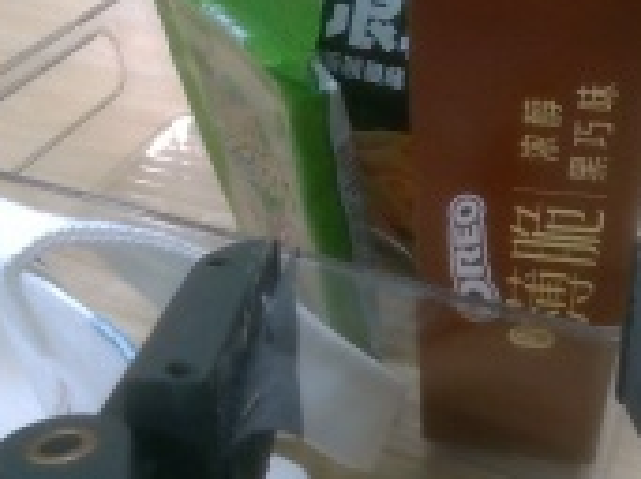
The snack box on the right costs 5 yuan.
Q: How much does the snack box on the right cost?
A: The snack box on the right costs 5 yuan.
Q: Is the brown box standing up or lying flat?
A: The brown box is standing up.
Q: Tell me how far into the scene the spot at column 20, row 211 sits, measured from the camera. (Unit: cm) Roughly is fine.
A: 13
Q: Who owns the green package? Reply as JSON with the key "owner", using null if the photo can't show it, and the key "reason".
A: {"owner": null, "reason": "The photo does not show who owns the green package."}
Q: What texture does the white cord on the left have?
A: The white cord has a braided, rope-like texture.
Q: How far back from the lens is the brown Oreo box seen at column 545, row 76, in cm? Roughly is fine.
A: 16
